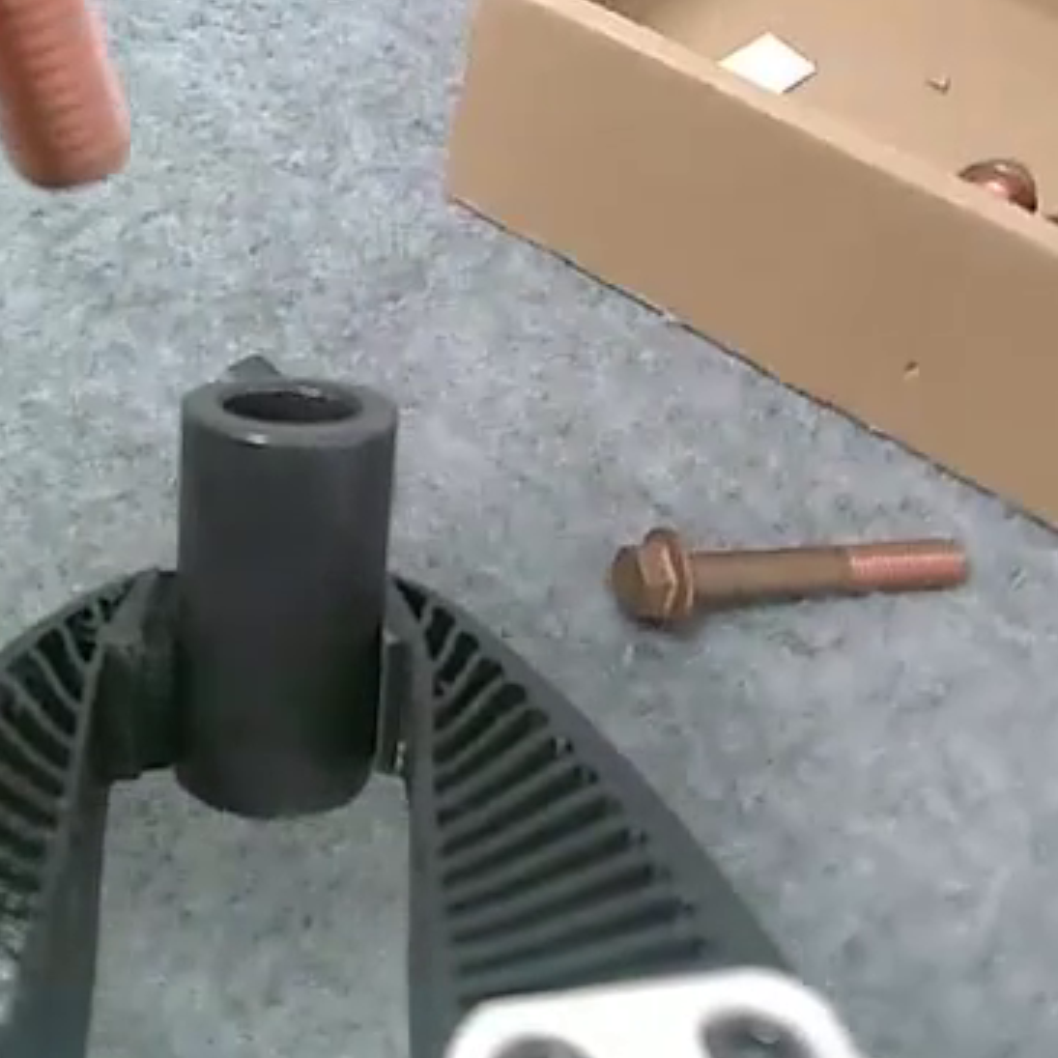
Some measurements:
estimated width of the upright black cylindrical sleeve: 0.8in
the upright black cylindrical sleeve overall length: 1.6in
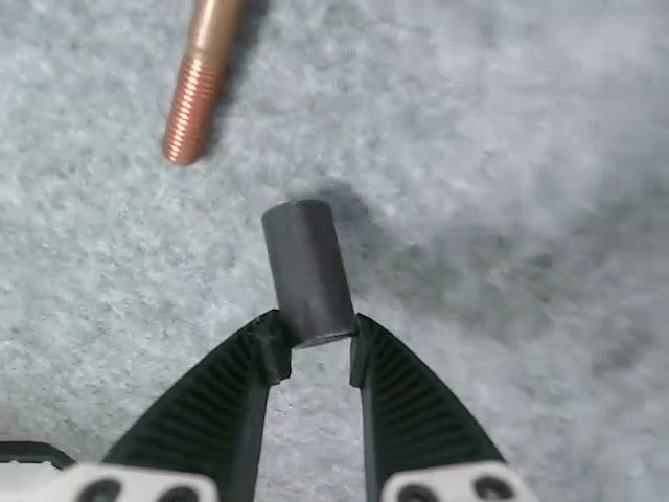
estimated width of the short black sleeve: 0.7in
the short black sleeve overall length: 1.4in
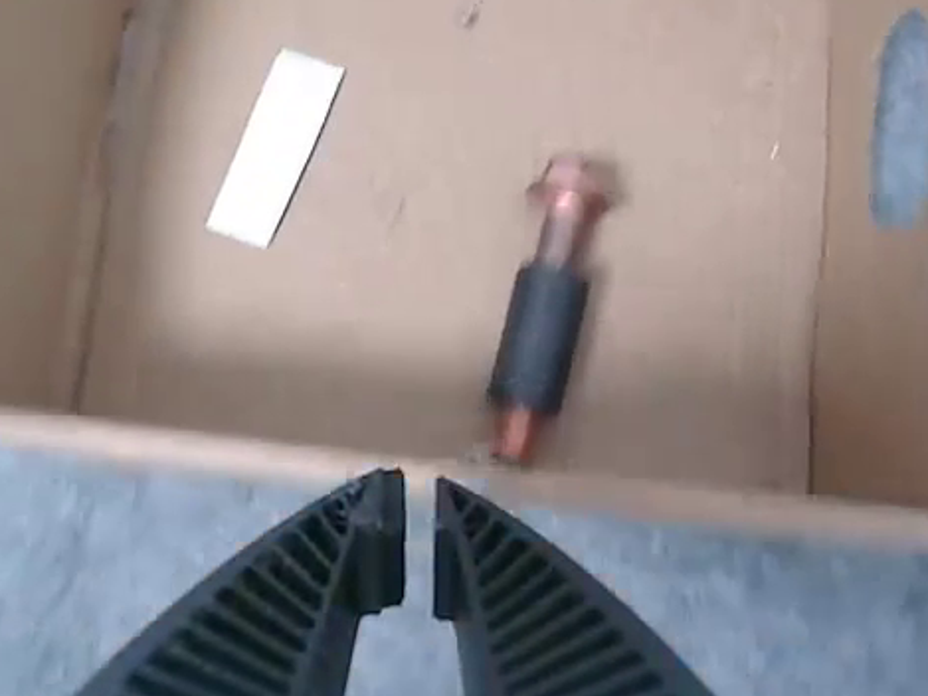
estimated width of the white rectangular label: 0.7in
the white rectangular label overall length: 2.1in
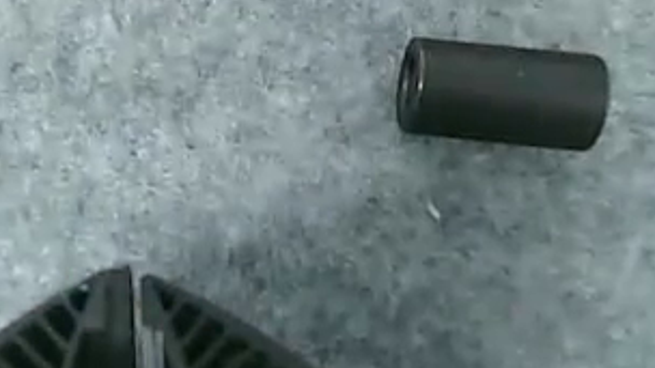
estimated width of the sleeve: 0.7in
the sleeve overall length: 1.4in
